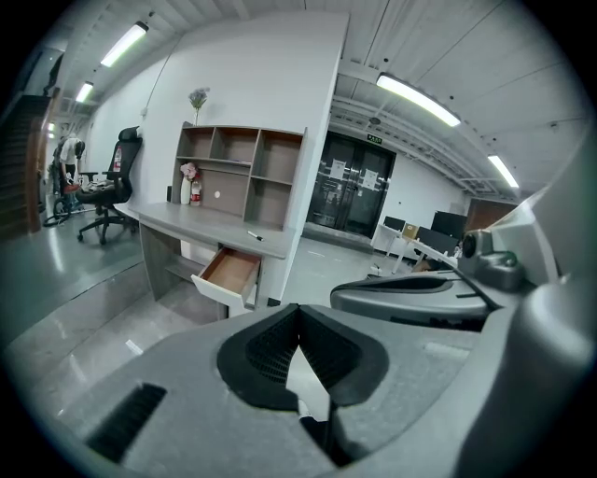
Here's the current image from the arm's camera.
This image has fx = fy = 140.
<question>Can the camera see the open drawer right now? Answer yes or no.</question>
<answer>Yes.</answer>
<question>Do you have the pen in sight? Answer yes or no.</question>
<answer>Yes.</answer>
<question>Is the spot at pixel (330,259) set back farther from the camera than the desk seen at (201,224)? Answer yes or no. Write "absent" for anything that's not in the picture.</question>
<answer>Yes.</answer>
